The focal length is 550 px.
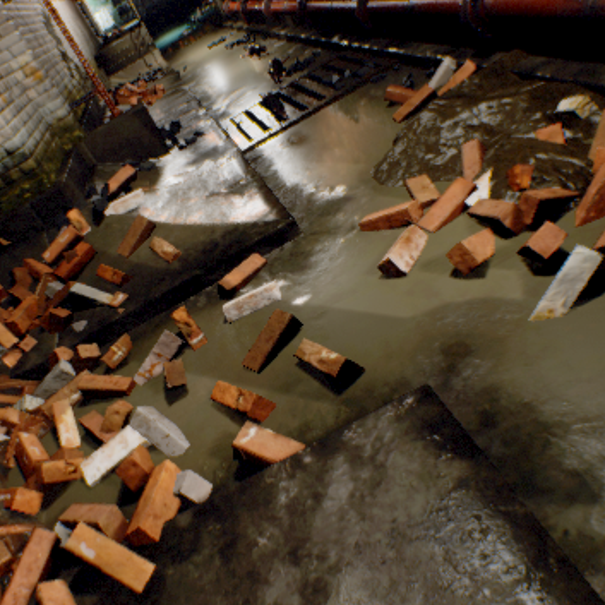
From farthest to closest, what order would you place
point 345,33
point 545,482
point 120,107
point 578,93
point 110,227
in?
point 120,107
point 345,33
point 110,227
point 578,93
point 545,482

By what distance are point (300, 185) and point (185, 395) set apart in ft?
6.36

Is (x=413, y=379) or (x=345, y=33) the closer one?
(x=413, y=379)

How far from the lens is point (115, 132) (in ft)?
17.3

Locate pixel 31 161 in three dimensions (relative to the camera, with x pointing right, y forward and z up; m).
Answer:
(-2.11, 4.02, 1.09)

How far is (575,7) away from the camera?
2.99m

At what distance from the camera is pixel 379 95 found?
4710 mm

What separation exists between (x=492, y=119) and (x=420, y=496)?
243cm

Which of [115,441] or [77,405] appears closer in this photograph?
[115,441]

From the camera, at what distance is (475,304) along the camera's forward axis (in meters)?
2.29

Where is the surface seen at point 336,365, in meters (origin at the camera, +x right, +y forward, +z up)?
(0.12, 2.19, -0.25)

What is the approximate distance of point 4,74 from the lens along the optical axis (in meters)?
4.46

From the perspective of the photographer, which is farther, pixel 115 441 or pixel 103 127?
pixel 103 127

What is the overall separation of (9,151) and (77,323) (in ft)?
5.30

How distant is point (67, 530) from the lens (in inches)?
81.5

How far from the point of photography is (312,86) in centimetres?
571

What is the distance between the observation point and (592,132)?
9.50 feet

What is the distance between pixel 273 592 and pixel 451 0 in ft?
13.1

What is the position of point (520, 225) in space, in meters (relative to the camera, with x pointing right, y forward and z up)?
(0.92, 2.51, 0.34)

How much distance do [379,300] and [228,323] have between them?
0.84m

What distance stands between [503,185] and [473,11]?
1.66 metres

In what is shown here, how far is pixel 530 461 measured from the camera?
1.69m

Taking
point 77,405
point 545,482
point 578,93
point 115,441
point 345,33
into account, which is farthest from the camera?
point 345,33
